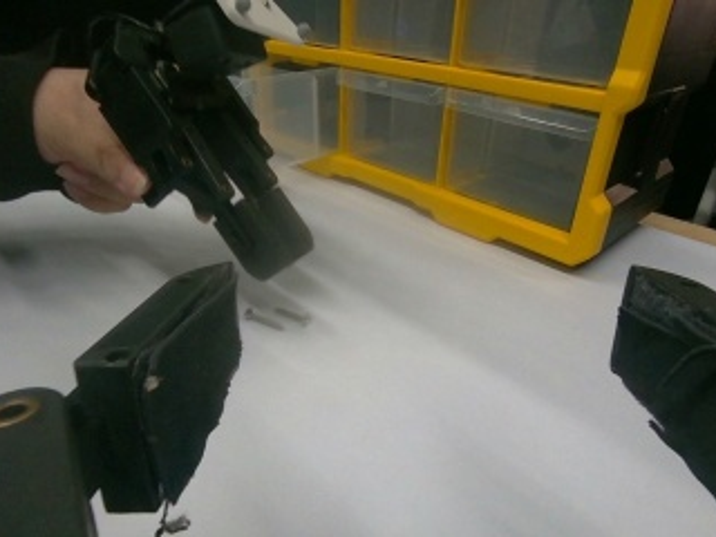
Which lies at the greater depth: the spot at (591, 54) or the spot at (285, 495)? The spot at (591, 54)
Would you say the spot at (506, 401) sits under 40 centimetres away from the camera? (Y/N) Y
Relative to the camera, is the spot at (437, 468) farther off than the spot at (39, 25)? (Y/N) N
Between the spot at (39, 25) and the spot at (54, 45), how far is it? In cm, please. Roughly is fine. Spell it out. Thirty-seven centimetres
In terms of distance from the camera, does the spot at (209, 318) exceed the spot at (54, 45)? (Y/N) N
